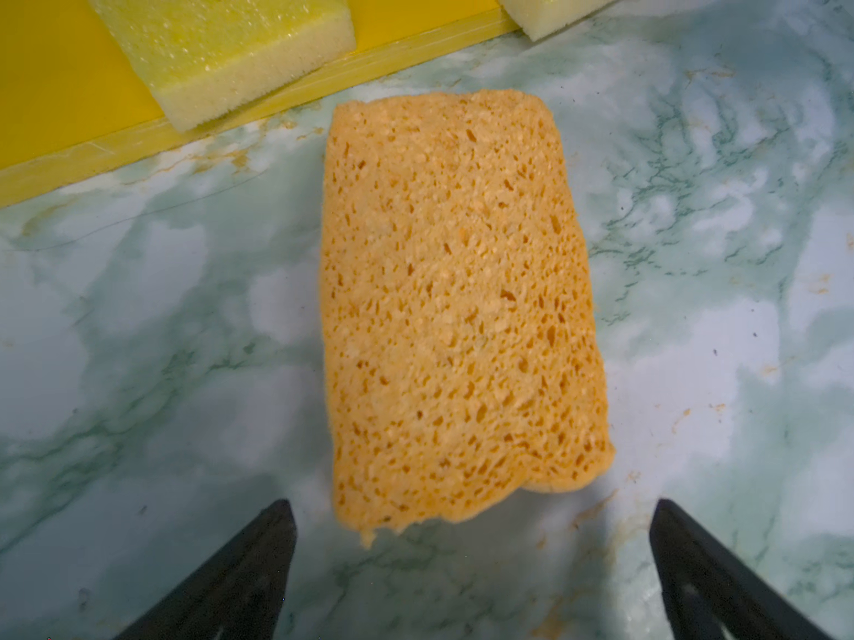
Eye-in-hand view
The forward offset of the sponge at pixel (x=210, y=53) from the gripper's fingertips along the tool axis is 3.0 inches.
Relative to the jaws, the side-to-side position of the sponge at pixel (x=210, y=53) is 3.2 inches left.
